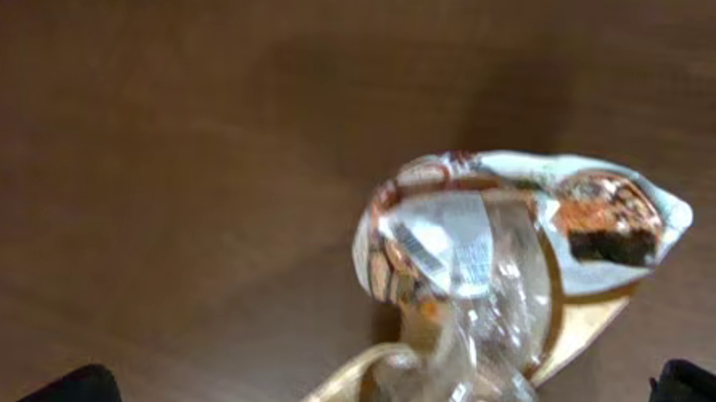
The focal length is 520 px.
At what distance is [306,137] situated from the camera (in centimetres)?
26.5

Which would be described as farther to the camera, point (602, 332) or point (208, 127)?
point (208, 127)

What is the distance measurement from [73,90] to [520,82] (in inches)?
9.33

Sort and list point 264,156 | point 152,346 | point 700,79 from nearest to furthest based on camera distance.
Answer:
point 700,79 < point 264,156 < point 152,346

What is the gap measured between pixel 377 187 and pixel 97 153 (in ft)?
0.515

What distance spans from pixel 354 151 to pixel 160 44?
11.8cm

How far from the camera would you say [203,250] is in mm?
284

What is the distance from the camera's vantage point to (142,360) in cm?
29.9

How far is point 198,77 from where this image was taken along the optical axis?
0.277 metres

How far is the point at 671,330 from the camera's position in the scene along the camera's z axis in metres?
0.229

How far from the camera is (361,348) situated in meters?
0.267

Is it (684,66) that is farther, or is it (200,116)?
(200,116)

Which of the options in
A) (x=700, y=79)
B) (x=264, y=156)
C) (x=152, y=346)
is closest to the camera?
(x=700, y=79)

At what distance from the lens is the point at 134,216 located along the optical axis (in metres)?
0.293

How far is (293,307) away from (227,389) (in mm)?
61

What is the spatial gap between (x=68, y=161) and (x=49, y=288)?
7.5 cm

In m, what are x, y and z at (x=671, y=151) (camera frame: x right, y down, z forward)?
(0.141, -0.022, 0.224)

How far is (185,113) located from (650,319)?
252 mm

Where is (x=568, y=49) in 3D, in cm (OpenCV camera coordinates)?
(9.6, -6.9, 23.1)

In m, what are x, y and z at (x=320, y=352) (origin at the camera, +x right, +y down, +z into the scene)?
(-0.019, 0.079, 0.272)

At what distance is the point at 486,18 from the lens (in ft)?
0.785

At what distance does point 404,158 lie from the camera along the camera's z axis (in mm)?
254

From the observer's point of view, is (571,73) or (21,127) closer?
(571,73)
